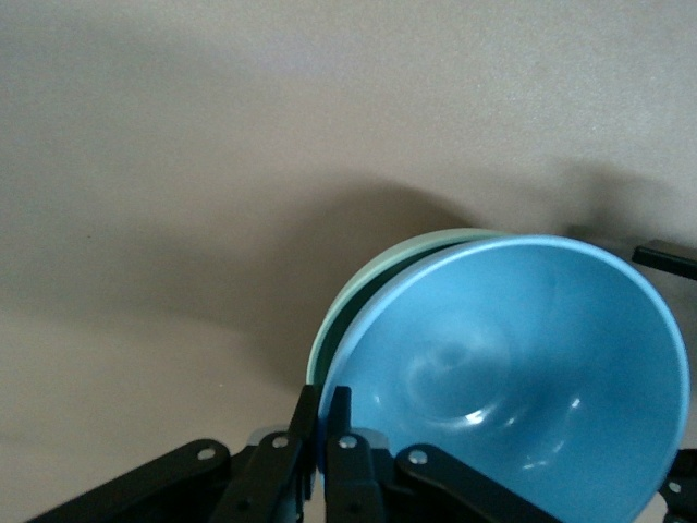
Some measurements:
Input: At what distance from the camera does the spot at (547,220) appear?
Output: Roughly 20.9cm from the viewpoint.
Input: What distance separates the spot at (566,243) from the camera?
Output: Approximately 13.5cm.
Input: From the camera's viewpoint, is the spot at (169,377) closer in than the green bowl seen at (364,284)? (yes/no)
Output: no
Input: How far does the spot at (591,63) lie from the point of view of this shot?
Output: Maybe 18.0cm.
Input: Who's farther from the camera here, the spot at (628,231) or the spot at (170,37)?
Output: the spot at (628,231)
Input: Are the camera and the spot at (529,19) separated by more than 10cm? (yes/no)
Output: yes
